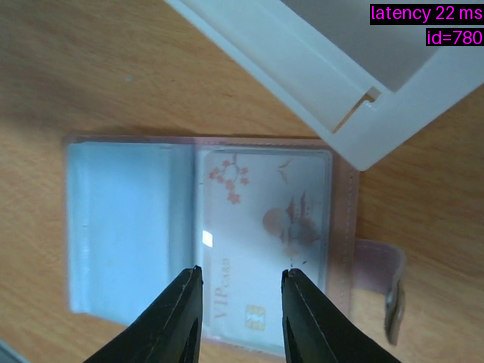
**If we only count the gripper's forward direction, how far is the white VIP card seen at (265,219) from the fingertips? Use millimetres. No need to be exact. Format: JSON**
{"value_mm": 39}

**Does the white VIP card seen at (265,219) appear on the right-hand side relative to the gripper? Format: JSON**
{"value": true}

